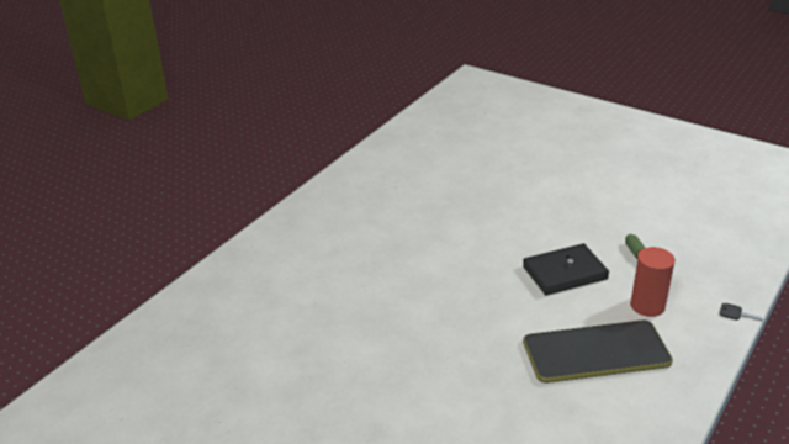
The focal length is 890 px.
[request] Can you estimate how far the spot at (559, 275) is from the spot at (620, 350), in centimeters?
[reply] 13
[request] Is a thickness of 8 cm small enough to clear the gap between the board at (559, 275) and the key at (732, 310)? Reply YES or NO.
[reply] YES
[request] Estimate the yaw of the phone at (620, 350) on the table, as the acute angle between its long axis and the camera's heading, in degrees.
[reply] 82
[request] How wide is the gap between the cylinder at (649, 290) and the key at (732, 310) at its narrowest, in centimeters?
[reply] 6
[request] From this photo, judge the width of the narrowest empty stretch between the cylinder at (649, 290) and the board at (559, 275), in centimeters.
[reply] 4
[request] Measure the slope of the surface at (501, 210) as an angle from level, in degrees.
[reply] 0
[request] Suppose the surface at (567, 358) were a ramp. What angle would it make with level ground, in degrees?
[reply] 0
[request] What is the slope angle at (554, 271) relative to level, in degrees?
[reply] 0
